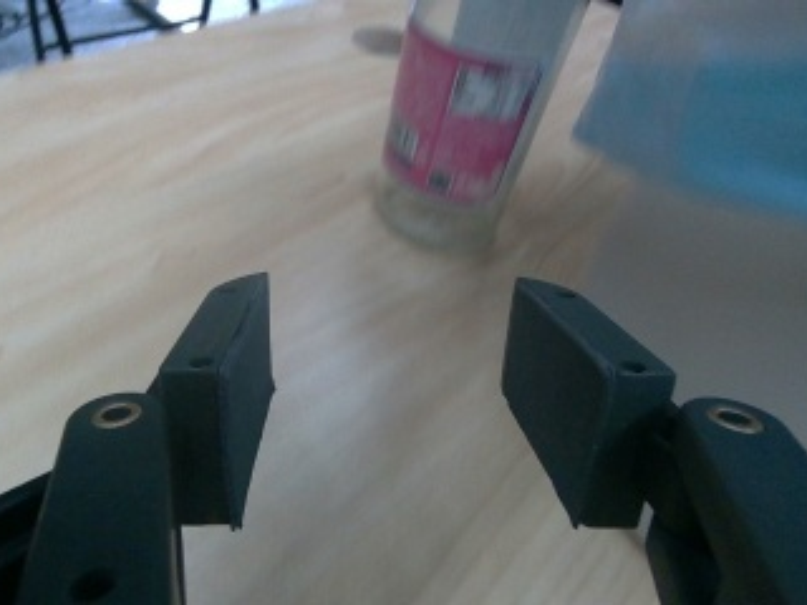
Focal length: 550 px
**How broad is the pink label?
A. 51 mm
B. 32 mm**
A. 51 mm

